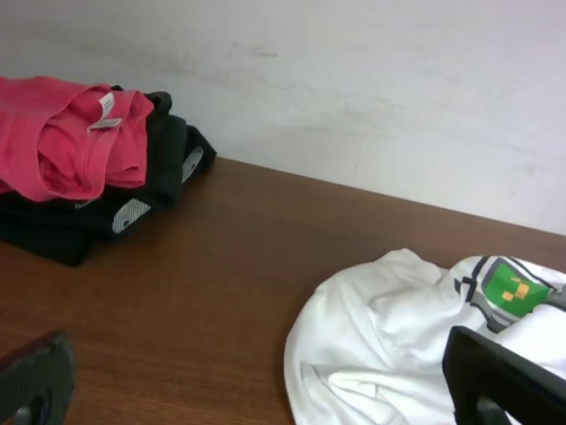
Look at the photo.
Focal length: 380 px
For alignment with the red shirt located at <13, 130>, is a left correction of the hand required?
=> Yep
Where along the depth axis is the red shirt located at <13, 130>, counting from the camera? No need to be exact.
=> 323 mm
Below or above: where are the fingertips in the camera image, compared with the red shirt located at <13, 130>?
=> Below
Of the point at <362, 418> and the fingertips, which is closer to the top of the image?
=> The fingertips
